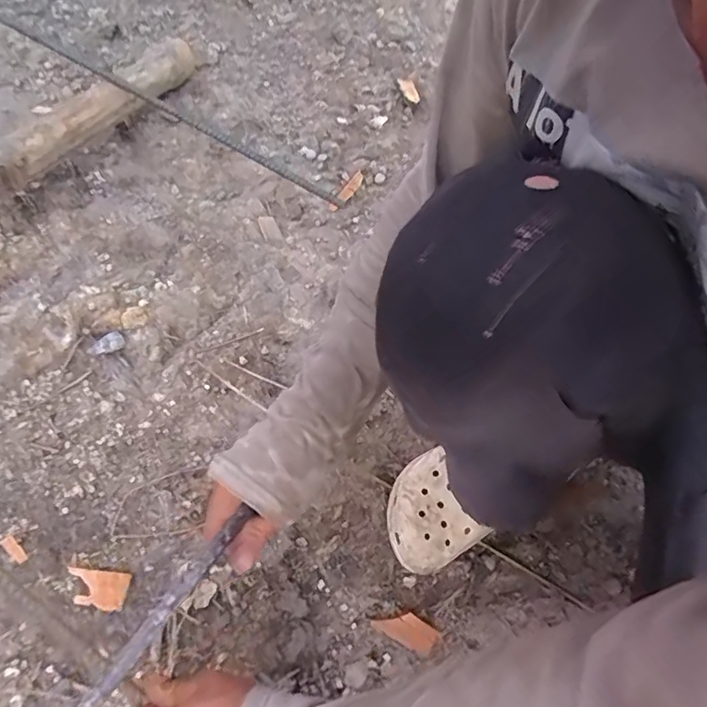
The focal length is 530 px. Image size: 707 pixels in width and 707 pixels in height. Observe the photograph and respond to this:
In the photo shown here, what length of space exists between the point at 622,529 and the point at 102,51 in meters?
0.966

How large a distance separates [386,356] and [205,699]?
0.928 ft

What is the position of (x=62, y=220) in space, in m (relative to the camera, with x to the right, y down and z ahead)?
(-0.355, -0.162, 0.642)

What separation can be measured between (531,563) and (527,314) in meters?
0.478

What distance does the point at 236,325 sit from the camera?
642mm

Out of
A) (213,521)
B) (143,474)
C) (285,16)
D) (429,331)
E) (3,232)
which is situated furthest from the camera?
(285,16)

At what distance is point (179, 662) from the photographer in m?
0.491

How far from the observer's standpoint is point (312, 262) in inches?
27.90

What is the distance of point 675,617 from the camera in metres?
0.244

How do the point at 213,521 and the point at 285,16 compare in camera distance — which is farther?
the point at 285,16

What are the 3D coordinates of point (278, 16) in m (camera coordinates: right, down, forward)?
(-0.128, -0.570, 0.892)

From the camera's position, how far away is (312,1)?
937mm

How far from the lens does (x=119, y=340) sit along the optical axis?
0.592 m

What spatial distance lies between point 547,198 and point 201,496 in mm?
464

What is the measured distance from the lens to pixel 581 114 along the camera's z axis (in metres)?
0.256

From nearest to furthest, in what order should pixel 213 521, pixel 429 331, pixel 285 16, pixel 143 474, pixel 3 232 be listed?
pixel 429 331 < pixel 213 521 < pixel 143 474 < pixel 3 232 < pixel 285 16

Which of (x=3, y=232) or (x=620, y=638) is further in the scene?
(x=3, y=232)

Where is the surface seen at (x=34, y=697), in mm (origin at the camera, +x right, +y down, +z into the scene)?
(-274, 296, 452)

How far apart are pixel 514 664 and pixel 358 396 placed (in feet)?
0.713

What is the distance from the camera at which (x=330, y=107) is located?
799mm

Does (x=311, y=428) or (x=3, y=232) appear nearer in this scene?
(x=311, y=428)

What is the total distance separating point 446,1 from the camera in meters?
1.017

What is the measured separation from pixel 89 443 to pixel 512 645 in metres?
0.446
